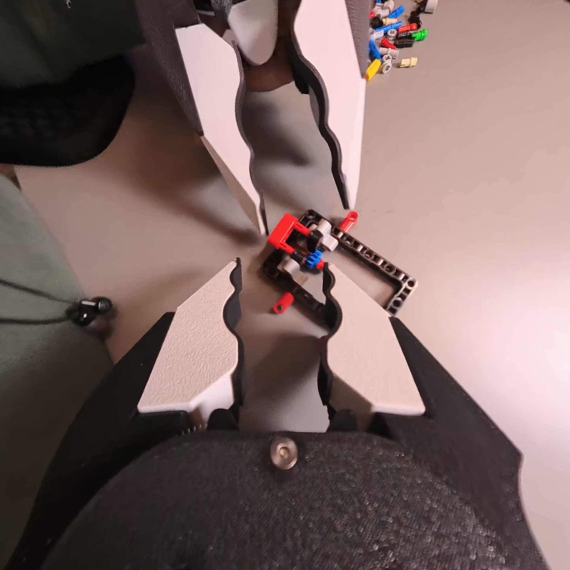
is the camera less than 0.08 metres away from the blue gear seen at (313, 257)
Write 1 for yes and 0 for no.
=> 0
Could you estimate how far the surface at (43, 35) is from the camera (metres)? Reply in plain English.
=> In this image, the depth of the surface at (43, 35) is roughly 0.169 metres.
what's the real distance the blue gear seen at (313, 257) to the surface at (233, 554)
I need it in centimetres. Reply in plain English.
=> The real-world distance between the blue gear seen at (313, 257) and the surface at (233, 554) is approximately 13.3 centimetres.
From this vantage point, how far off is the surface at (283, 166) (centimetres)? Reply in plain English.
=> The surface at (283, 166) sits 19.2 centimetres from the camera.
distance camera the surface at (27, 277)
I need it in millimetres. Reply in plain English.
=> The surface at (27, 277) has a depth from the camera of 153 millimetres.
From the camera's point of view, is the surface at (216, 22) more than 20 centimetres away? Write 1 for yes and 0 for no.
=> 0
